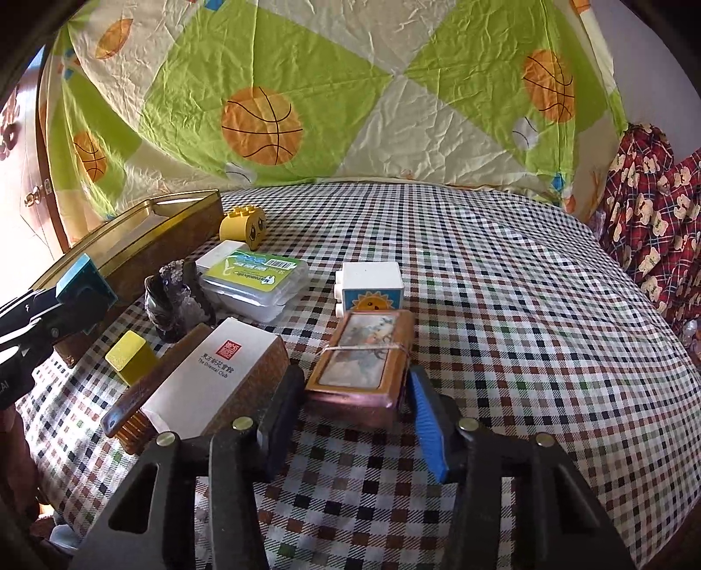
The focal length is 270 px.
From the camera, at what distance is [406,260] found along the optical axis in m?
0.246

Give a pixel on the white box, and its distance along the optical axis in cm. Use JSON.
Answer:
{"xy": [210, 377], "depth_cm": 11.2}

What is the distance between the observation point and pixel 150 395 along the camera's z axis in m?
0.103

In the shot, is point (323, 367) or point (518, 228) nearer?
point (323, 367)

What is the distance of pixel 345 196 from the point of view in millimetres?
398

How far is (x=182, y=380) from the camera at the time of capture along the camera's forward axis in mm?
110

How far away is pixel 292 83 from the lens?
0.334 m

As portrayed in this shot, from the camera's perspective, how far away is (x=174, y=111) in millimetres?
338

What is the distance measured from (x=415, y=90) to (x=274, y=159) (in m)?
0.277

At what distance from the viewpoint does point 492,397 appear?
0.127m

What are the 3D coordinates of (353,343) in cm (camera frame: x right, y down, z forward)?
(0.0, 2.0, 12.7)

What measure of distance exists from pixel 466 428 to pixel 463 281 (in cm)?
16.4

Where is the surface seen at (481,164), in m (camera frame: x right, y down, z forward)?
(0.234, -0.252, 0.405)

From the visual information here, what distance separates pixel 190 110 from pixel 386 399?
1.876ft

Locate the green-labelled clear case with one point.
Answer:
(259,281)

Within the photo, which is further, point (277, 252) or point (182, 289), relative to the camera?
point (277, 252)

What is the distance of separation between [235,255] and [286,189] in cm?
30.9

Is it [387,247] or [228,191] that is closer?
[387,247]

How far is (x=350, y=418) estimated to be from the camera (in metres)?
0.106

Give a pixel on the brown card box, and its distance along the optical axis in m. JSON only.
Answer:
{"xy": [364, 364], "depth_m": 0.116}
